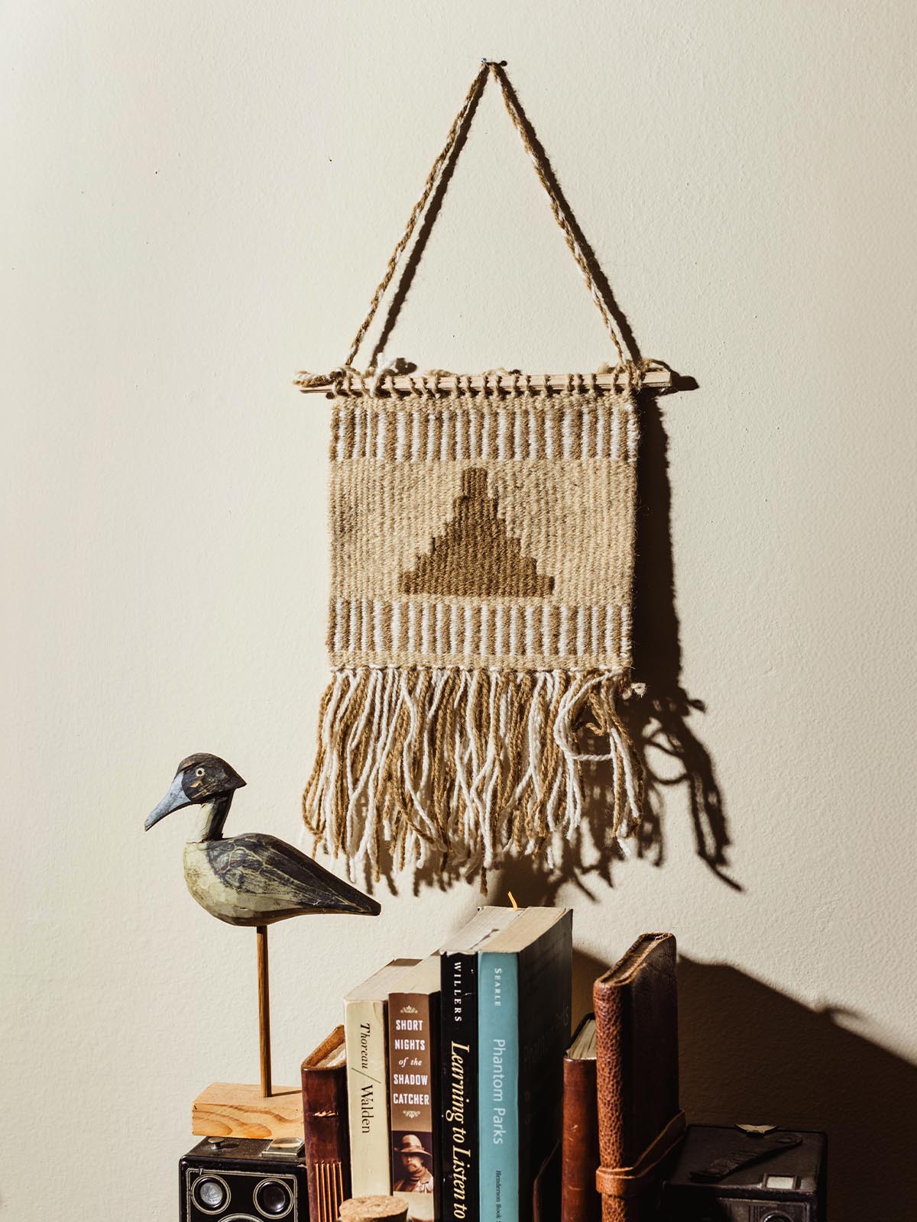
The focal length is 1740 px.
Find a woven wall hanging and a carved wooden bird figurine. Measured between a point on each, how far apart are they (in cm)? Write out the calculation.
Woven wall hanging: at (474, 596), depth ≈ 132.6 cm
Carved wooden bird figurine: at (247, 857), depth ≈ 122.8 cm
Difference in the image plane ≈ 24.6 cm
Depth difference = 132.6 - 122.8 = 9.8 cm
Total distance = √(difference in the image plane² + depth difference²) = √(24.6² + 9.8²) = 26.5 cm
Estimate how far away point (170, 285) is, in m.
1.403
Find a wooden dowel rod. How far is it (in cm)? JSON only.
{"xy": [504, 383], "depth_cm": 132.7}
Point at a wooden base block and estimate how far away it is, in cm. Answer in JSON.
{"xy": [247, 1112], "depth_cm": 124.7}
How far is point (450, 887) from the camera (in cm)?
135.0
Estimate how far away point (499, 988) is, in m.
1.148
